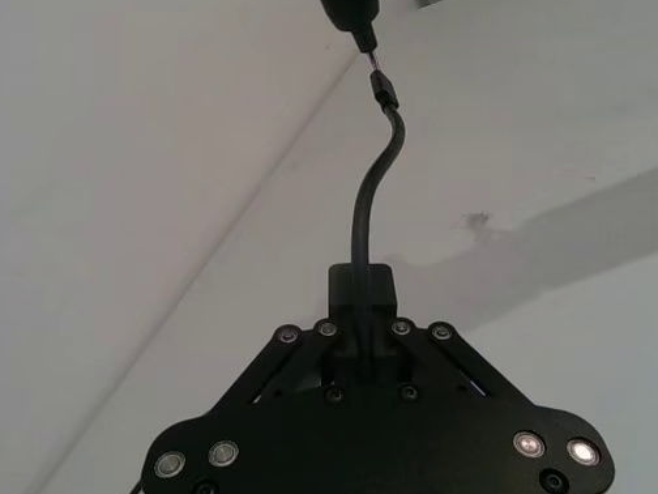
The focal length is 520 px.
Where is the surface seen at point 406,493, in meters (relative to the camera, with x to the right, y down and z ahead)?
(0.016, 0.051, 0.107)

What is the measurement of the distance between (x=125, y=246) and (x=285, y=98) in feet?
1.032

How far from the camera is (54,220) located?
441 millimetres

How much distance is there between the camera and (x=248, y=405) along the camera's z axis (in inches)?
4.96

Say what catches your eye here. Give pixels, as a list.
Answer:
- cable [371, 183]

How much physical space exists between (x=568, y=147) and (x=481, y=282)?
15.0 cm

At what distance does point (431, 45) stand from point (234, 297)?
455 mm

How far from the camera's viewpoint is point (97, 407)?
1.502 feet

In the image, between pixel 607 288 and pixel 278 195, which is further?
pixel 278 195

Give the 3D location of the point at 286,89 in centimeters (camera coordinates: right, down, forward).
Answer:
(-5.7, -21.4, 69.8)

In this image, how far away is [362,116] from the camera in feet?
2.135

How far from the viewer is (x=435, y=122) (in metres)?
0.547

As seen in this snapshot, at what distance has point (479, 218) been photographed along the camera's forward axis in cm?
40.0

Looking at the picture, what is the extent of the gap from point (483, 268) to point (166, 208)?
330 mm

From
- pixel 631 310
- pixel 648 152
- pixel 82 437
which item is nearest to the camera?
pixel 631 310

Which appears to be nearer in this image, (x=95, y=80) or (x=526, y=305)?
(x=526, y=305)

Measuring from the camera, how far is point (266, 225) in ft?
1.881

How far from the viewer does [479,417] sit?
0.120 metres
